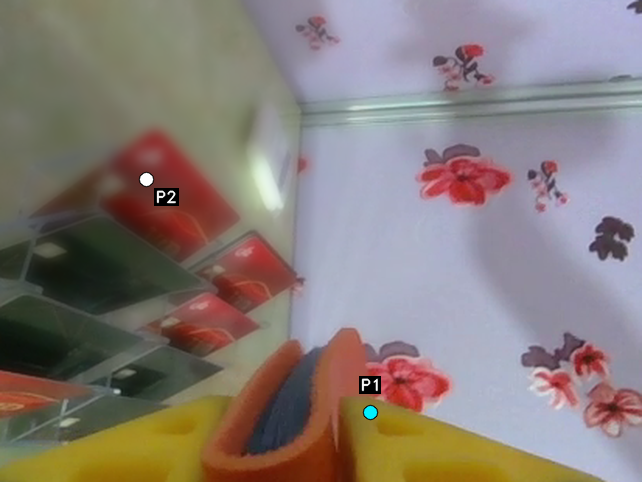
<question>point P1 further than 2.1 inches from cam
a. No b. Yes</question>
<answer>b.</answer>
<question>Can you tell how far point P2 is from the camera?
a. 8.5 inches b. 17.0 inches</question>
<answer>a.</answer>
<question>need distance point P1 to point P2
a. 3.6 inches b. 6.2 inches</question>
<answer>b.</answer>
